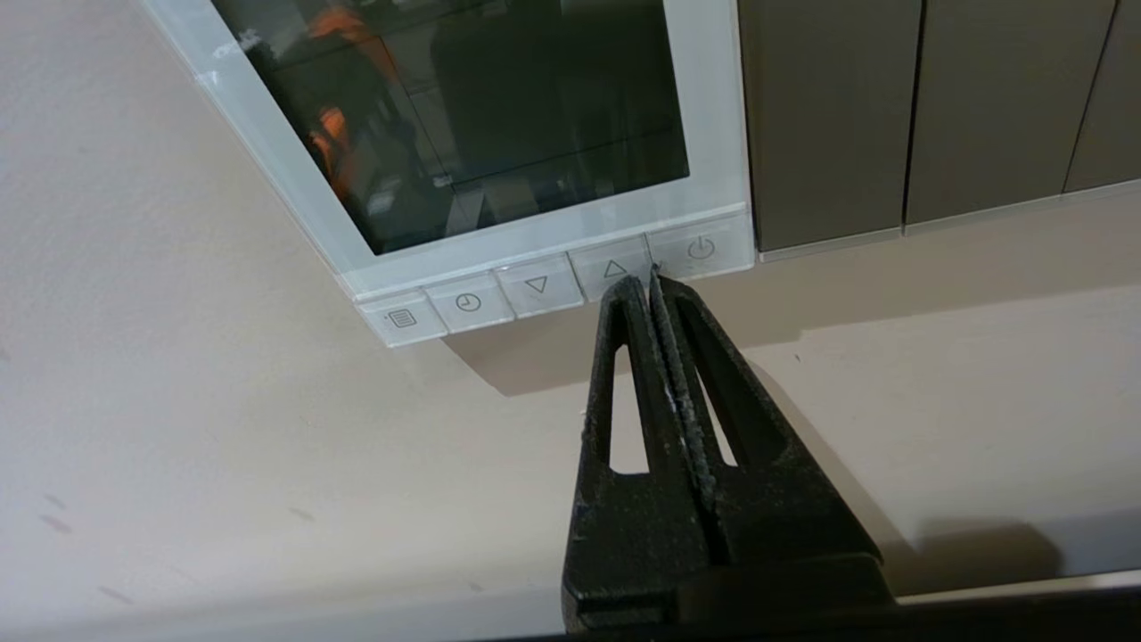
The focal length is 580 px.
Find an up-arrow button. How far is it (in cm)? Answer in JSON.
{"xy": [614, 266], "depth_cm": 11.5}
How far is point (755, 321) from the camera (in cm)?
15.2
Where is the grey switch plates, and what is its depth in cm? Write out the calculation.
Pixel: (1005, 107)
Endpoints: (917, 102), (1084, 118)
Size in the image = √((1084 - 917)² + (118 - 102)²) = 168 px
Actual size ≈ 2.9 cm
Distance = focal length × actual size / size in the image = 580 × 2.9 / 168 = 10.0 cm
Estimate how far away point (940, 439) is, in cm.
19.2
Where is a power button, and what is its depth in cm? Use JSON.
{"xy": [701, 249], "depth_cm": 11.3}
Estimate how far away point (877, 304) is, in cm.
14.9
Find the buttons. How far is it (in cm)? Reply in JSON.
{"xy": [543, 285], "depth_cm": 11.9}
